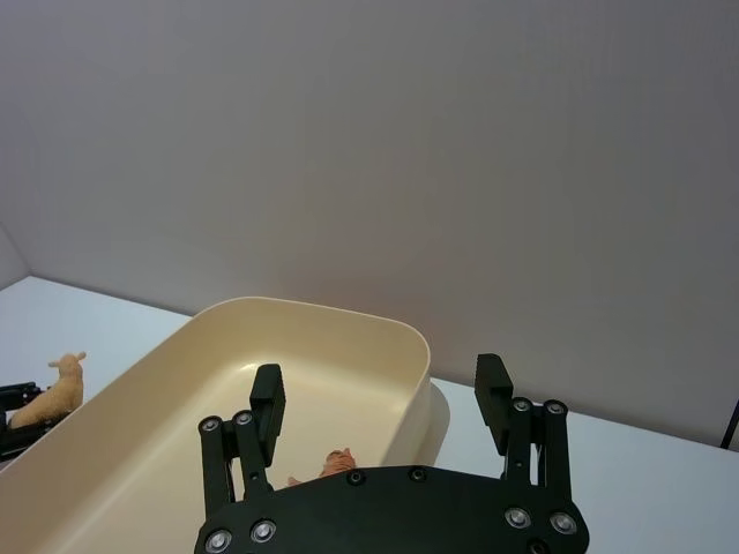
[request] What is the distance between the camera and pixel 489,335? Use meters. Answer in JSON.
[reply] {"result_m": 0.386}
[request] whats closer to the camera pixel 408,177 or pixel 158,121
Answer in JSON.
[reply] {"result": "pixel 408,177"}
[request] Give me the range from the camera to pixel 388,352. Use meters. Answer in JSON.
[reply] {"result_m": 0.403}
[request] Depth reading at pixel 381,443? Use meters. Answer in JSON.
[reply] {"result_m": 0.376}
[request] i need the depth for pixel 110,312
Use meters. Answer in JSON.
[reply] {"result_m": 0.616}
[request] Where along the depth axis is pixel 622,46, counting from the camera? Use meters. Answer in JSON.
[reply] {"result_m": 0.233}
[request] Let me check the distance from pixel 388,352 to pixel 381,443. Use meters. Answer in JSON.
[reply] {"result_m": 0.077}
